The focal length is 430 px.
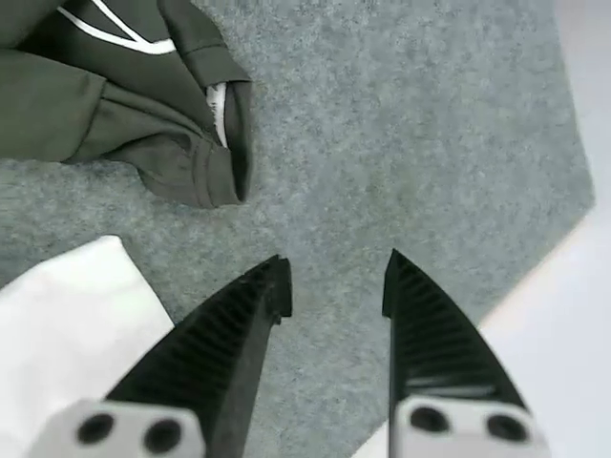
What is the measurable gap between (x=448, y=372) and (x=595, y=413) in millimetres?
417

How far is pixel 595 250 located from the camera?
477 mm

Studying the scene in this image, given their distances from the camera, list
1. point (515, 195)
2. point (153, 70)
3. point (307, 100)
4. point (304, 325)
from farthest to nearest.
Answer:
point (515, 195) > point (304, 325) > point (307, 100) > point (153, 70)

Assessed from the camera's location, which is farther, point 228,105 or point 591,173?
point 591,173

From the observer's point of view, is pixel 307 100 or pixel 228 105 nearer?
pixel 228 105

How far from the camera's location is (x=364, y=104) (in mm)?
310

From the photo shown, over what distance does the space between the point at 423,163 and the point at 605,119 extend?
23.1 centimetres

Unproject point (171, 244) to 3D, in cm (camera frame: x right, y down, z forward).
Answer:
(-8.4, 1.4, 28.2)

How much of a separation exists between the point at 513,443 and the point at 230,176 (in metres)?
0.20

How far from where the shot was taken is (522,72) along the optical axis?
369mm

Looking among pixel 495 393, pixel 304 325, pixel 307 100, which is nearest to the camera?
pixel 495 393

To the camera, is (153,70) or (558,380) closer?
(153,70)

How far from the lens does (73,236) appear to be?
25.4 centimetres

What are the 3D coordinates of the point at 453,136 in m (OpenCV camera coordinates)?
(0.128, -0.072, 0.361)

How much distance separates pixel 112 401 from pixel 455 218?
368 mm

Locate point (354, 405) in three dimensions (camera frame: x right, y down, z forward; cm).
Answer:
(5.4, 18.2, 43.4)

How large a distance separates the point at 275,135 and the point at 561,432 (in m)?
0.38

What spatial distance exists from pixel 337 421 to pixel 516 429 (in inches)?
15.53

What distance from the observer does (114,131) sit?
0.694 ft

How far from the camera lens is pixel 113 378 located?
295mm

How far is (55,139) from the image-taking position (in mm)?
206

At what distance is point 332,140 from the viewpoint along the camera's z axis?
310 millimetres

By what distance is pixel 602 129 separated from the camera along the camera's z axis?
444 millimetres
